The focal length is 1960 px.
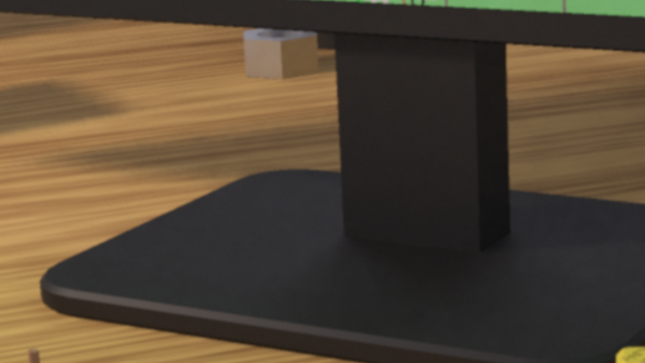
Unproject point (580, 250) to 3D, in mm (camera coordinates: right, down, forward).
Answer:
(90, 24, 682)

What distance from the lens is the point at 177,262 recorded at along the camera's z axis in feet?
2.268

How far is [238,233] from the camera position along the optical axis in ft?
2.367

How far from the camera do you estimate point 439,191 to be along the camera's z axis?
68.6cm

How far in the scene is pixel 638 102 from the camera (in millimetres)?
932

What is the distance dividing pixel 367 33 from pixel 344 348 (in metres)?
0.121

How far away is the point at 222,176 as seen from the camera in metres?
0.840

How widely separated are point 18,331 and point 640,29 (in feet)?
0.753

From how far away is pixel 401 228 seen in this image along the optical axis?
699 millimetres

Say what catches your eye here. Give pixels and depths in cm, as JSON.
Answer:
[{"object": "nut", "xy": [280, 54], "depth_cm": 101.9}, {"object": "monitor", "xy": [403, 111], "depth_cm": 68.6}]

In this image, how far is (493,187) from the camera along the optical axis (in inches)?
27.12

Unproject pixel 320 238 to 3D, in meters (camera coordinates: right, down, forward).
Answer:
(-0.001, 0.021, 0.710)

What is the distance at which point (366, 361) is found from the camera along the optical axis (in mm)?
610
